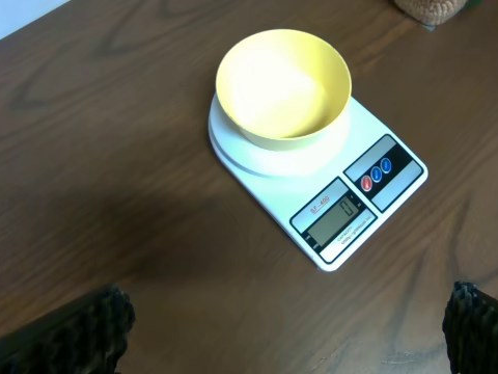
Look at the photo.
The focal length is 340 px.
I need to center on the white scale near (x=331, y=187). Shift left or right?
Answer: right
Give the straight-line distance between the pale yellow-green bowl near (x=282, y=83) and the tool tip. [m]
Answer: 0.277
What's the approach distance from the fingertips to the white scale near (x=331, y=187) in m?
Answer: 0.222
